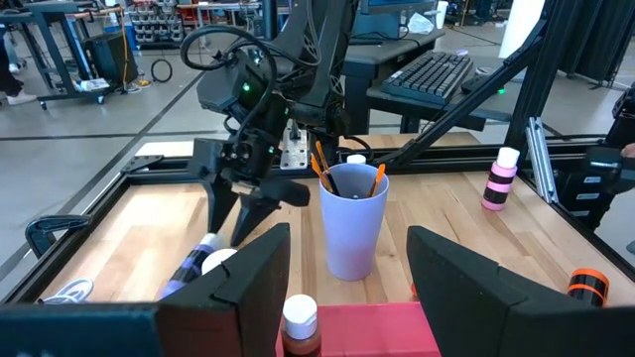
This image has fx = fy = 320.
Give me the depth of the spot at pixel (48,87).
352.6 cm
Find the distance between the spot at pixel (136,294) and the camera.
38.4 cm
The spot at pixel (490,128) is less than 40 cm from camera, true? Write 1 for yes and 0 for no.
0
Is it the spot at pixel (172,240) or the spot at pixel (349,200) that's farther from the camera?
The spot at pixel (172,240)
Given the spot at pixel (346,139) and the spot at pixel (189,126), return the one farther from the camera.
The spot at pixel (189,126)
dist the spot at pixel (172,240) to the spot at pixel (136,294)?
9.4 cm
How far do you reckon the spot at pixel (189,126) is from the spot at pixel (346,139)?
261.1 cm
